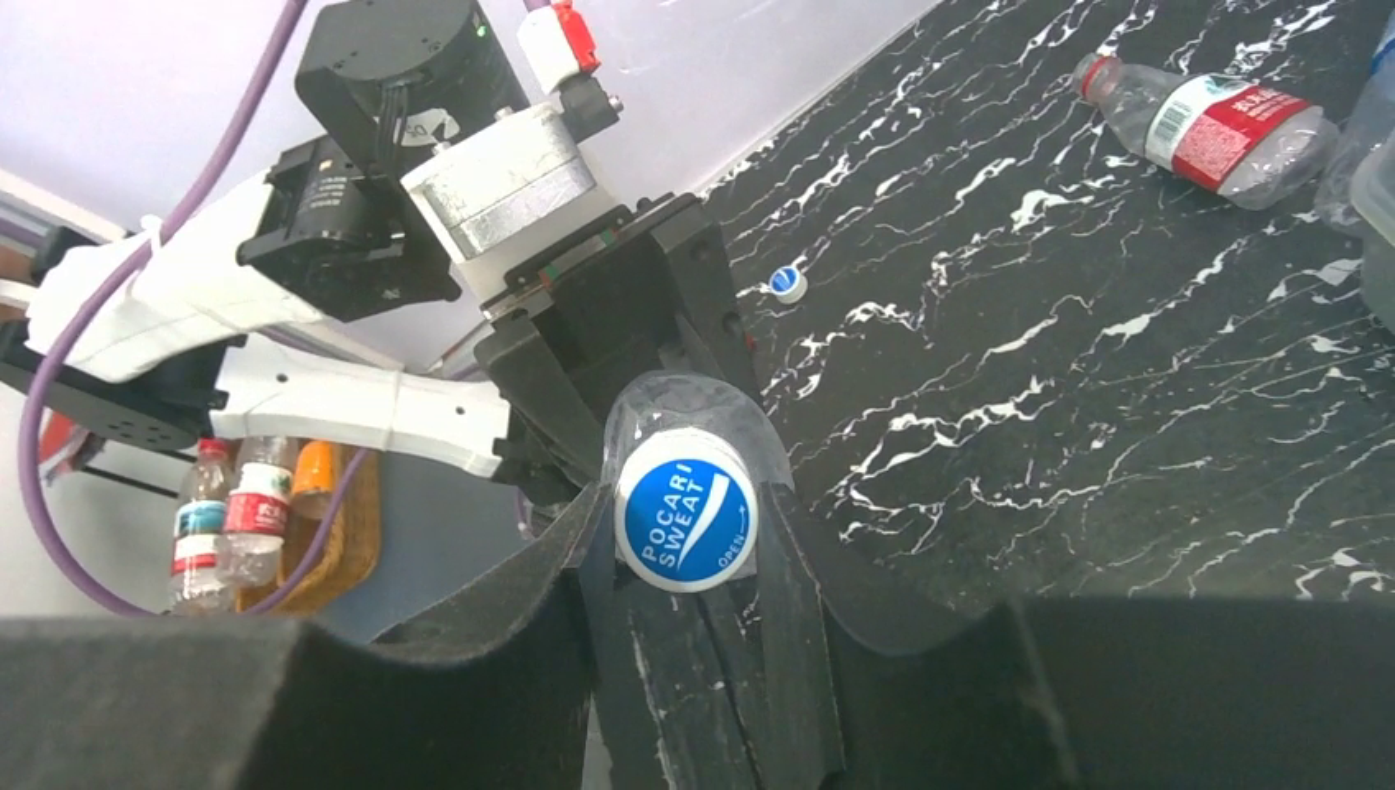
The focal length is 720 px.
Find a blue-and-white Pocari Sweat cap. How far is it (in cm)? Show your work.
Pixel: (685, 522)
Endpoints: (686, 427), (686, 591)
Size in the image = 591 - 427 = 164 px
Actual size: about 3.3 cm
Depth = focal length * actual size / size in the image = 720 * 3.3 / 164 = 14.5 cm
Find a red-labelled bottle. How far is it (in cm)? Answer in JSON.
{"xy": [1218, 129], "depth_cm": 44.0}
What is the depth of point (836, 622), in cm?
7.3
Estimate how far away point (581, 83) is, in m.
0.20
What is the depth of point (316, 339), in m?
0.80
